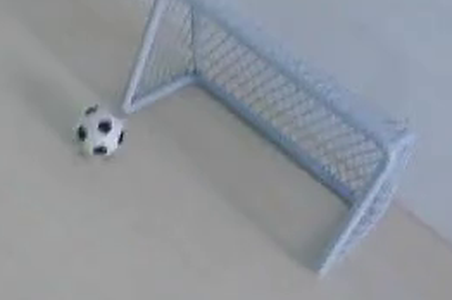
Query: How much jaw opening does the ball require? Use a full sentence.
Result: The width across the ball works out to 0.034 m.
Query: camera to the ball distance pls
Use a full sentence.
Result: The z-distance from the camera to the ball is 0.621 m.
